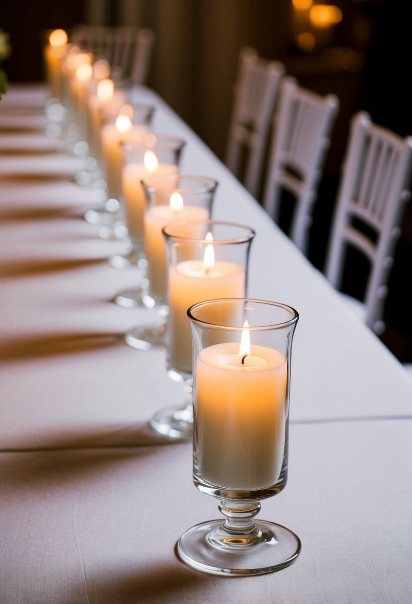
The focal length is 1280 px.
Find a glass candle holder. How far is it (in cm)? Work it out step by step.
Location: (240, 433)
Opposite edges: (238, 573), (245, 298)
Size in the image = √((245 − 238)² + (573 − 298)²) = 275 px
True size ≈ 20.5 cm
Depth = focal length × true size ÷ size in the image = 1280 × 20.5 ÷ 275 = 95.4 cm
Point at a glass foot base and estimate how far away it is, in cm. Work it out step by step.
Location: (238, 550)
Opposite edges: (177, 550), (299, 550)
Size in the image = 299 − 177 = 122 px
True size ≈ 9.1 cm
Depth = focal length × true size ÷ size in the image = 1280 × 9.1 ÷ 122 = 95.5 cm
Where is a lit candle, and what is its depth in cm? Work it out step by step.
Location: (241, 414)
Opposite edges: (241, 489), (246, 326)
Size in the image = √((246 − 241)² + (489 − 326)²) = 163 px
True size ≈ 12.0 cm
Depth = focal length × true size ÷ size in the image = 1280 × 12.0 ÷ 163 = 94.2 cm
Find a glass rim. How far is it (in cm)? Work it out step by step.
Location: (244, 300)
Opposite edges: (186, 312), (298, 316)
Size in the image = √((298 − 186)² + (316 − 312)²) = 112 px
True size ≈ 8.5 cm
Depth = focal length × true size ÷ size in the image = 1280 × 8.5 ÷ 112 = 97.1 cm
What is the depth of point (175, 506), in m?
1.02
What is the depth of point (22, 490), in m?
1.04
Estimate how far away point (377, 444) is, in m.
1.12
